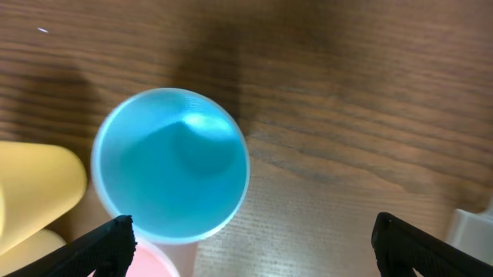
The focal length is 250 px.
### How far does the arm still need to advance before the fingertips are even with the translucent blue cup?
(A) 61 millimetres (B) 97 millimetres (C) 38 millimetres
B

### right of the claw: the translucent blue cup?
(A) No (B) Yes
A

